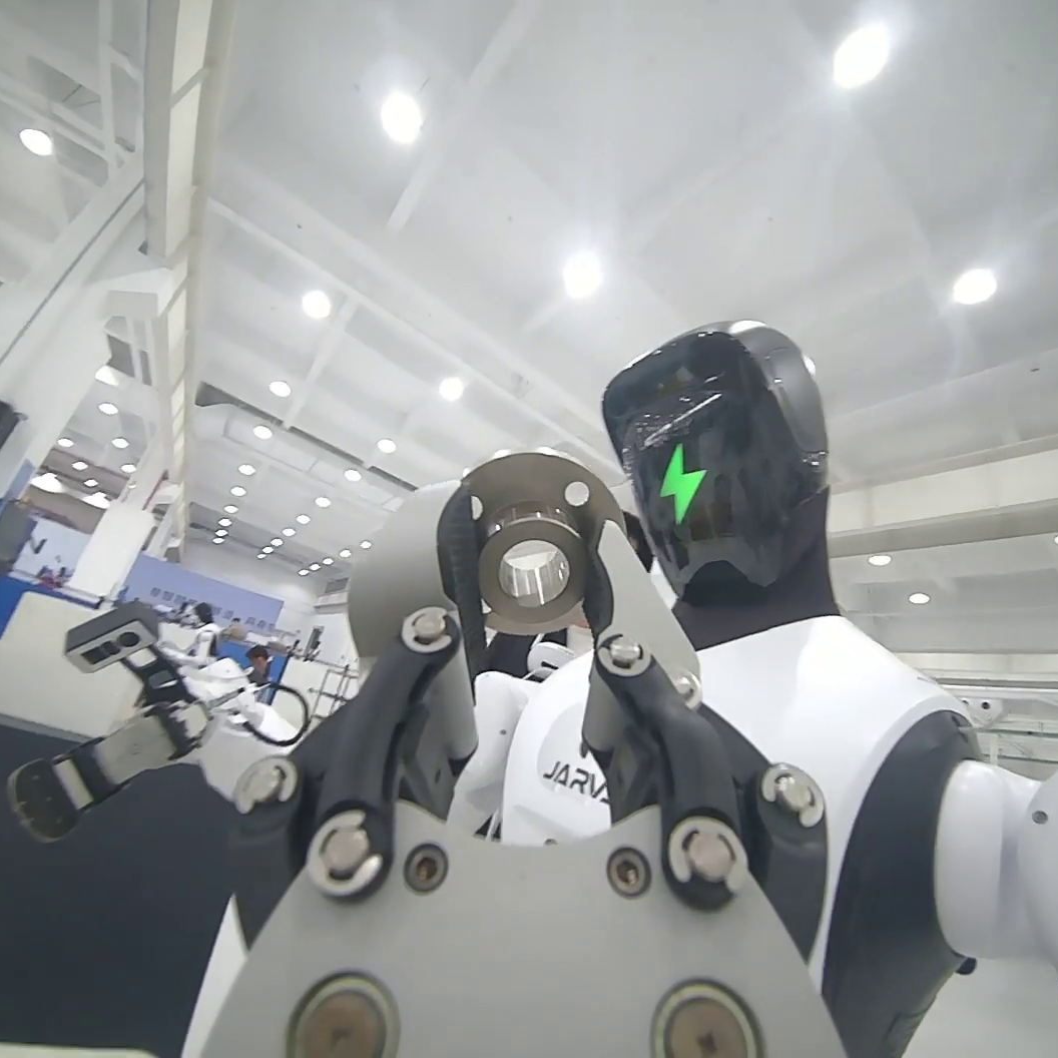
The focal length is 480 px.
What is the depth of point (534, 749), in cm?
33.3
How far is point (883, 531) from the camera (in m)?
5.656
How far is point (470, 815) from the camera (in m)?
0.524
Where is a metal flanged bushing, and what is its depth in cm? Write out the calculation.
Pixel: (545, 508)
Edges: (537, 451), (561, 627)
Size in pixels = √((561 - 537)² + (627 - 451)²) = 178 px
True size ≈ 5.1 cm
Depth = focal length · true size / size in pixels = 480 · 5.1 / 178 = 13.8 cm
